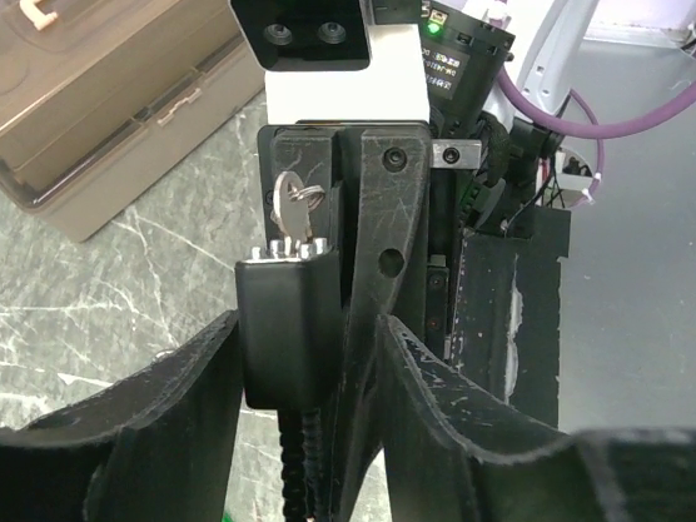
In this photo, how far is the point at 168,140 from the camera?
692mm

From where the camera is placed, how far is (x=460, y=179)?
0.665ft

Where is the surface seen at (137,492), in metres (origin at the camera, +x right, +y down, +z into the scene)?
(-0.025, 0.028, 0.064)

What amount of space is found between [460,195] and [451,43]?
0.08 meters

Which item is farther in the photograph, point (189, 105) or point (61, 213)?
point (189, 105)

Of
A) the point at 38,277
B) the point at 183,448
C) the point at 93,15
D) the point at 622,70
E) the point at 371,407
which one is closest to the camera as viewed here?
the point at 183,448

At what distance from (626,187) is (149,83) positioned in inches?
23.65

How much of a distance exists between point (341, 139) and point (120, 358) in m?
0.53

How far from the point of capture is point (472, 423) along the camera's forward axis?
0.252 feet

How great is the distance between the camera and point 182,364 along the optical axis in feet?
0.33

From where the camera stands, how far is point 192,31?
63.1 centimetres

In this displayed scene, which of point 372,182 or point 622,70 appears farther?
point 622,70

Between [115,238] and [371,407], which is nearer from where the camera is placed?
[371,407]

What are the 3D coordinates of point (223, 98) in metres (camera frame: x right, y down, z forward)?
(-0.169, -0.220, 0.726)

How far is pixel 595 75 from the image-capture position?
776 millimetres

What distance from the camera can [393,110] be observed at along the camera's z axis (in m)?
0.19

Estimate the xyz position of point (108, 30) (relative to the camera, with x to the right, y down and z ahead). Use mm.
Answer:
(-259, -249, 573)

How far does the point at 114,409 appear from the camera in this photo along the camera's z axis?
0.263 feet

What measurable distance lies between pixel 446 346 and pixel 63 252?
2.052 feet

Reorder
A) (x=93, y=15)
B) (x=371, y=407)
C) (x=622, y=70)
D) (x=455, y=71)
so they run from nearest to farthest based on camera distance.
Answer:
(x=371, y=407) → (x=455, y=71) → (x=93, y=15) → (x=622, y=70)

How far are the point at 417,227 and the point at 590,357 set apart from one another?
49.3 cm

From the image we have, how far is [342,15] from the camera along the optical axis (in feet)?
0.55

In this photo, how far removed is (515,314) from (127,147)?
0.50m
